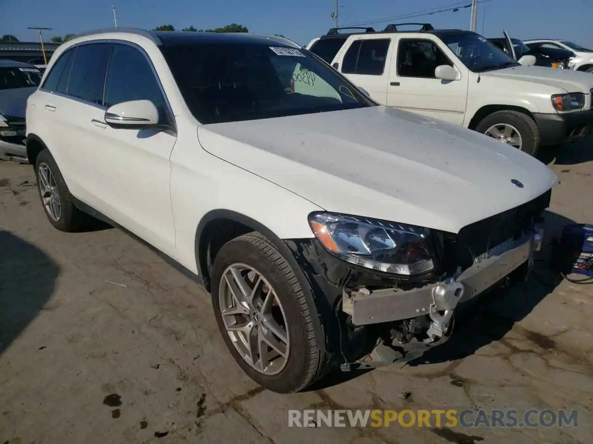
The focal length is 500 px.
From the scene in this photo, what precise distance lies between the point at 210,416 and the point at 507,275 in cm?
167

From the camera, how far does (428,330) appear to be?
219 centimetres

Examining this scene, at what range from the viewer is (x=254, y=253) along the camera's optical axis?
7.68 feet

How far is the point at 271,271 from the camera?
2256mm

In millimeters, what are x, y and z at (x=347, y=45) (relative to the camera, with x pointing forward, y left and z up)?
(8141, -833, 2911)

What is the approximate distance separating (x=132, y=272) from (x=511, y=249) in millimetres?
2879

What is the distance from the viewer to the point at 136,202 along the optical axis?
10.8 feet

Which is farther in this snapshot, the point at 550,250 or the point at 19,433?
the point at 550,250

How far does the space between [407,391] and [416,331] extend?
607 mm

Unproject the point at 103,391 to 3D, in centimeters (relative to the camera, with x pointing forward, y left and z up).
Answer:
(266, 104, -91)

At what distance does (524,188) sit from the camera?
2.48m

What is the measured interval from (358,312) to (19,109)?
24.6 ft

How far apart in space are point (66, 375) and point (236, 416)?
1052 mm

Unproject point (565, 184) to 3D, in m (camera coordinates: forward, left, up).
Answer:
(6.07, -3.30, 0.46)

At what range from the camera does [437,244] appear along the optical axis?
2.10 m

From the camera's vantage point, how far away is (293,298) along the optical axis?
2.18m

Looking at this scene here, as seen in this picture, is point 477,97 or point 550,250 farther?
point 477,97

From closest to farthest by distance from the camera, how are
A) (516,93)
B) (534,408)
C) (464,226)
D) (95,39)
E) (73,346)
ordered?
(464,226)
(534,408)
(73,346)
(95,39)
(516,93)

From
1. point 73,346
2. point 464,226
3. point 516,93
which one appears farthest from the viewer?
point 516,93

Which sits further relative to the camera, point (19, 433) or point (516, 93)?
point (516, 93)

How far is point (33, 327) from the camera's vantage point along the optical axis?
3.27 m

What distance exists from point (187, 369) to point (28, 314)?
1.38m

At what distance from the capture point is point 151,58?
316cm
